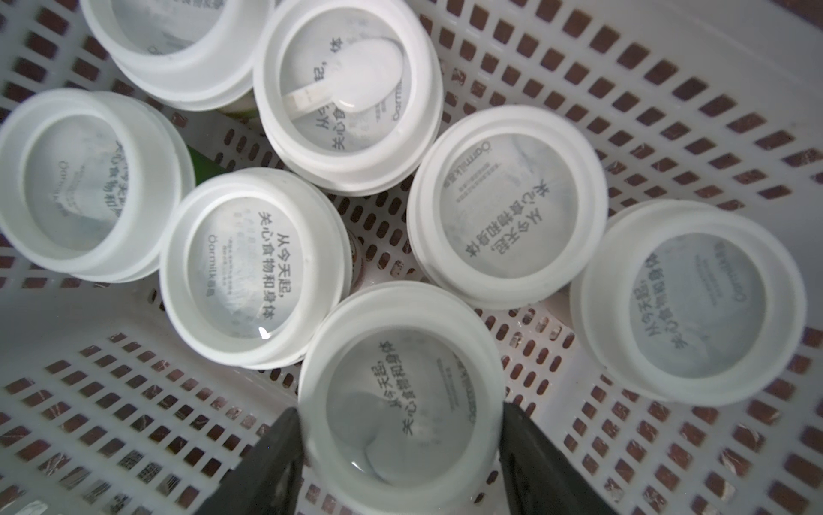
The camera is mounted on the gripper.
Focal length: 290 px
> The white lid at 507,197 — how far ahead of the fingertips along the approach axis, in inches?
approx. 1.7 inches
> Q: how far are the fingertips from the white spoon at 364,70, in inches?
approx. 4.5 inches
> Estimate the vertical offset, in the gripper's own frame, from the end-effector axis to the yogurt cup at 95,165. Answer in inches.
up: 2.6 inches
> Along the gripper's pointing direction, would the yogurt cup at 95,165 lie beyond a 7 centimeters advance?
nope
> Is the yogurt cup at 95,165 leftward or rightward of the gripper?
left
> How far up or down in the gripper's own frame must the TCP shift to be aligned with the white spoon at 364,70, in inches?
up: 3.8 inches
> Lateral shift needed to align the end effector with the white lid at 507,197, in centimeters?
right: 3.8 centimeters
